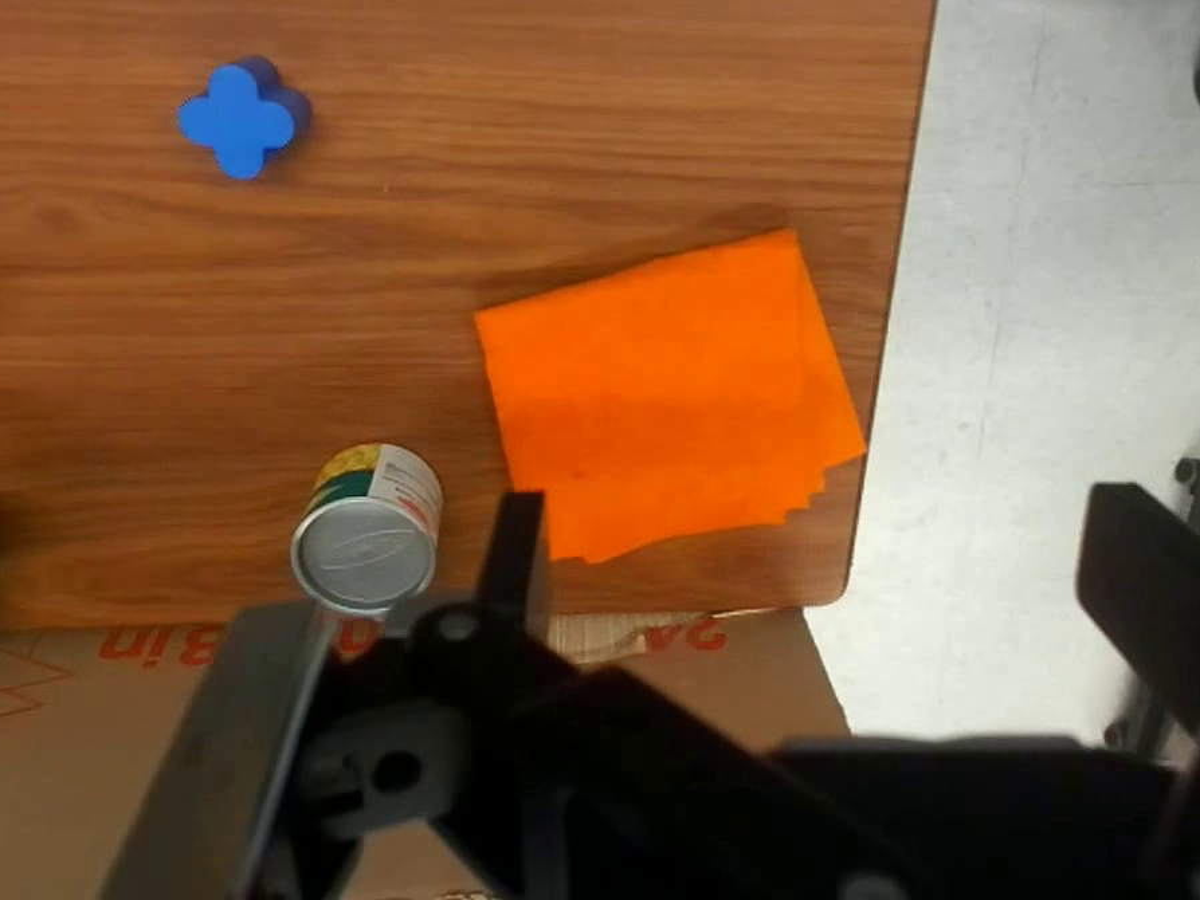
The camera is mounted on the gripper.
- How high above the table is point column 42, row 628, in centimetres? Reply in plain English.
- Measured up from the table, point column 42, row 628 is at 0.0 centimetres.
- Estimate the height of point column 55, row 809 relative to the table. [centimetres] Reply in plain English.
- Relative to the table, the height of point column 55, row 809 is 11.6 centimetres.
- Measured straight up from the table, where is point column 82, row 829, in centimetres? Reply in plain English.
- Measured up from the table, point column 82, row 829 is at 12.8 centimetres.
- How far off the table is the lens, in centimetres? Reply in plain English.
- The camera is 45.4 centimetres above the table.
